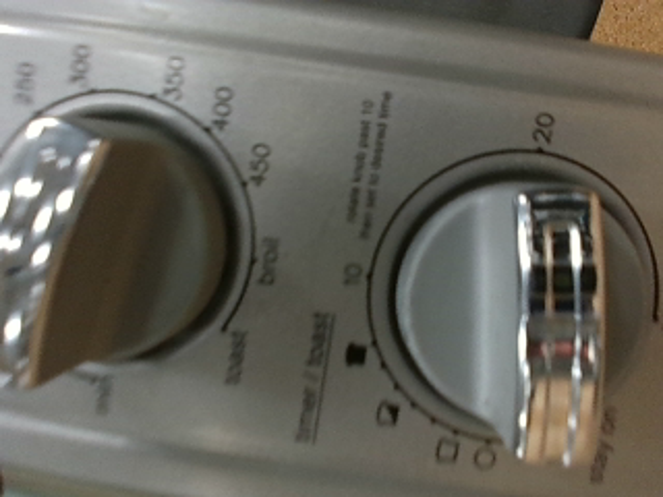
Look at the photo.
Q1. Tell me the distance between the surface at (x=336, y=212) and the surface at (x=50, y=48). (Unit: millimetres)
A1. Just about 49 mm.

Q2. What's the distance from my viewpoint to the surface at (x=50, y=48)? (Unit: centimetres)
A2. Its depth is about 9.5 cm.

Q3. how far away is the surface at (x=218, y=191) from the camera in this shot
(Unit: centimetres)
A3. 9.4 cm, roughly.

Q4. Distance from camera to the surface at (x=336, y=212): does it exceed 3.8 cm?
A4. yes

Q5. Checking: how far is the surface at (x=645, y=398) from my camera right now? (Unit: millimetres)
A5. I'd say 96 mm.

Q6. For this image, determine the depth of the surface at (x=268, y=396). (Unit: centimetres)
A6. Maybe 9.6 cm.

